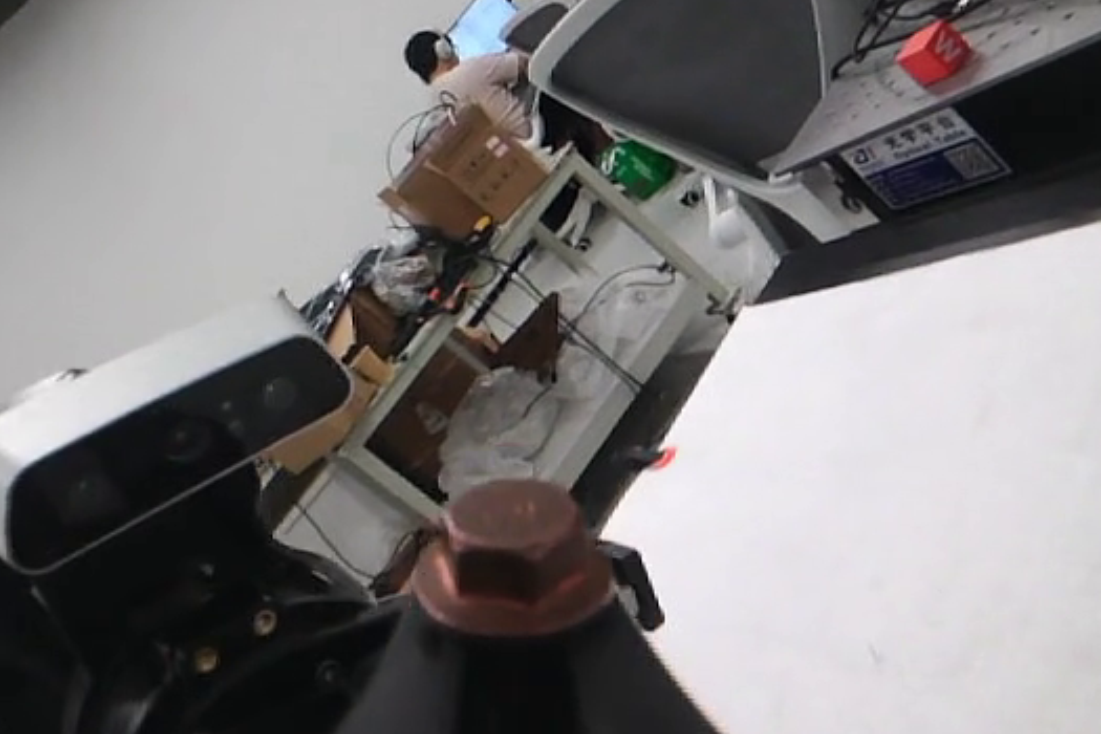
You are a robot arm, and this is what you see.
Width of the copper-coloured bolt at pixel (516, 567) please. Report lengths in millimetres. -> Something like 17 millimetres.
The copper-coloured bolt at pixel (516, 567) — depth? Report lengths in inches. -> I'd say 4 inches.
